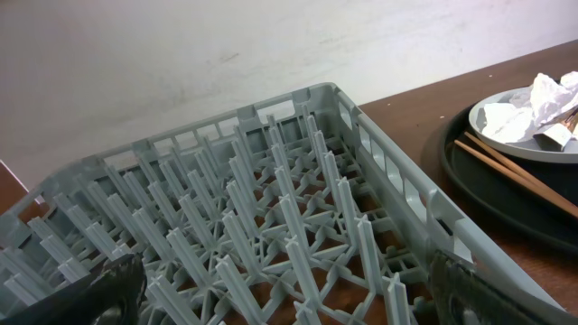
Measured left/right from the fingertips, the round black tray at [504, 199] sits 222 millimetres to the right.
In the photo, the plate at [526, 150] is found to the right of the gripper.
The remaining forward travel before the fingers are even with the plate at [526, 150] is 235 millimetres.
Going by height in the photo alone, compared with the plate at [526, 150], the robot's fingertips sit lower.
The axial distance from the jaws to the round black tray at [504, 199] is 183 millimetres.
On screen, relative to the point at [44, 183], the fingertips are lower.
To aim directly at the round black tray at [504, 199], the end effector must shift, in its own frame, down.
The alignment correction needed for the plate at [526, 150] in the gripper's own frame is 271 millimetres to the right and 60 millimetres down.
